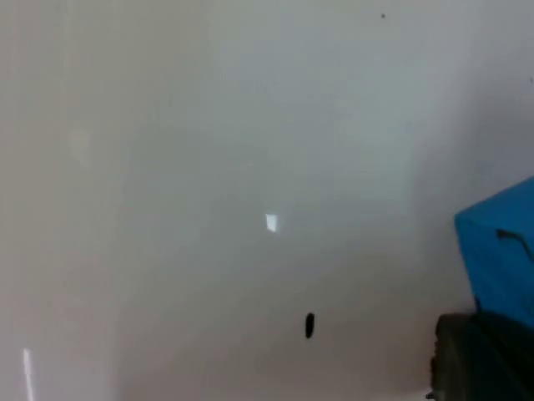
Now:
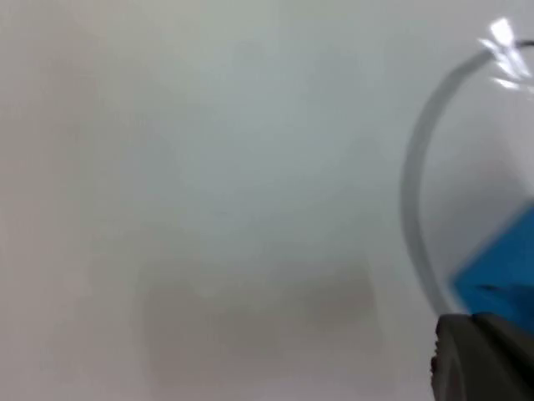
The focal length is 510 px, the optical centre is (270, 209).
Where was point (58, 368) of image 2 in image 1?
[433, 13]
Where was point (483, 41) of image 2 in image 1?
out of view
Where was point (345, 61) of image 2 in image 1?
out of view
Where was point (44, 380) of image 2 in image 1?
[419, 20]
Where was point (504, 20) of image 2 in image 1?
out of view
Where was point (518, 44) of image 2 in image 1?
out of view
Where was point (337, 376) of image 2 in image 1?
out of view
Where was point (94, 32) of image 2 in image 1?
out of view
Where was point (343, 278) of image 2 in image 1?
out of view
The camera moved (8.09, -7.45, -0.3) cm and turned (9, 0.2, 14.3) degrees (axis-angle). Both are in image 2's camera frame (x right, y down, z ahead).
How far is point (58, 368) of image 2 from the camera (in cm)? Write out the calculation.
Same point in image 1: (433, 13)
Lens distortion: small
With the camera's turn undone = (433, 13) rotated by (-9, -0.2, -14.3) degrees = (382, 68)
Shift in x = 382 - 58 = 324 px
Pixels from centre = 382 - 270 = 112 px
Depth = (focal length · move right - pixels from centre · move ahead) / shift = (510 · 8.09 - 112 · (-0.3)) / 324 = (4125.9 - (-33.6)) / 324 = 4159.5 / 324 = 12.8 cm
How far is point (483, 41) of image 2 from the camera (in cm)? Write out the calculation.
Same point in image 1: out of view, so can't triangulate
Estimated depth ≈ 19.3 cm
